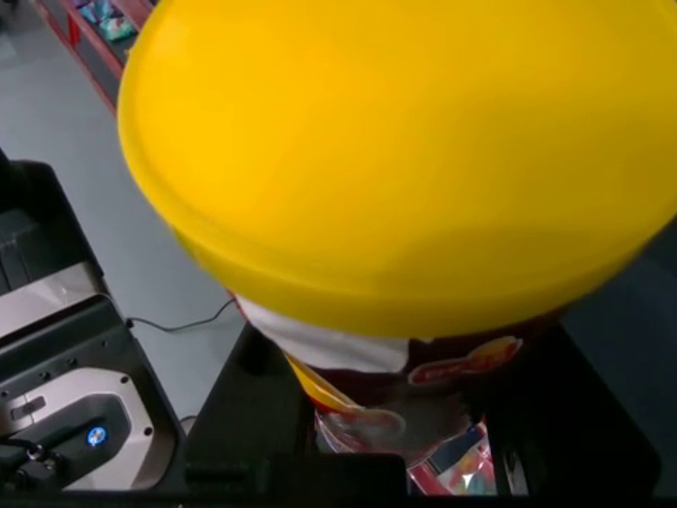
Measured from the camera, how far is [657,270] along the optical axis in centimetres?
32.1

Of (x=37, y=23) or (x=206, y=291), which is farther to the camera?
(x=37, y=23)

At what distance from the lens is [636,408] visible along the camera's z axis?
10.63 inches

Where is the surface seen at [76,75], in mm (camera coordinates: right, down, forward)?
(-1121, -766, 2033)

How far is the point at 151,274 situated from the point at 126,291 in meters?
0.088

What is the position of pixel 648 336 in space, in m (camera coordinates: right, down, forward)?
(0.200, 0.053, 0.294)

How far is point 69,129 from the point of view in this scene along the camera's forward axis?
6.101ft

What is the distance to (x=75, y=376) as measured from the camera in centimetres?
46.3

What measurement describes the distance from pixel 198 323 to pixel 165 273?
0.728 ft

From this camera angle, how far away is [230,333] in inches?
51.70

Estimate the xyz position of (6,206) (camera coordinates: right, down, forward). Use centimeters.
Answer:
(-37.6, -5.4, 54.0)

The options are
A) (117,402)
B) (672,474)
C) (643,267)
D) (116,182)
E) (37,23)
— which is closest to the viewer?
(672,474)

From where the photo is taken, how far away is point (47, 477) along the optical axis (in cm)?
42.4

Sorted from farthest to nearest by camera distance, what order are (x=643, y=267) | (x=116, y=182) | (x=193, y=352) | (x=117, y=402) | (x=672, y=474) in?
(x=116, y=182) → (x=193, y=352) → (x=117, y=402) → (x=643, y=267) → (x=672, y=474)

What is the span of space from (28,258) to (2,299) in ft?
0.174

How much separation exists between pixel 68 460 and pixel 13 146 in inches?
71.60

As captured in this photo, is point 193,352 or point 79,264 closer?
point 79,264

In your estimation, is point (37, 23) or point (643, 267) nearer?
point (643, 267)

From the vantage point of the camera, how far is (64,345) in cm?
48.2

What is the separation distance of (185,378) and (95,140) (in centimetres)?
107.3

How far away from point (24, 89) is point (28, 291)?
1969 mm

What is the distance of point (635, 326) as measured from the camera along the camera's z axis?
29.8 cm

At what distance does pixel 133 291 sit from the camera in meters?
1.443
